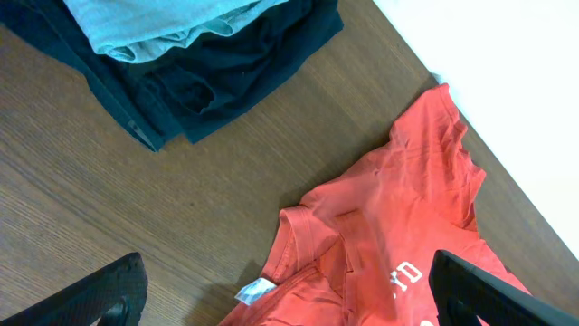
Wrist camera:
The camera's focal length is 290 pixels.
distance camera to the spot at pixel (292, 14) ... 0.302 m
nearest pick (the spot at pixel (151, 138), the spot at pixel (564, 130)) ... The spot at pixel (151, 138)
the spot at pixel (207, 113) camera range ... 0.265 m
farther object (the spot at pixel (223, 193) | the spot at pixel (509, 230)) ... The spot at pixel (509, 230)
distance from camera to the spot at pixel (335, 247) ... 0.355 m
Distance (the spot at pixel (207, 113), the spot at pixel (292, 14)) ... 0.139 m
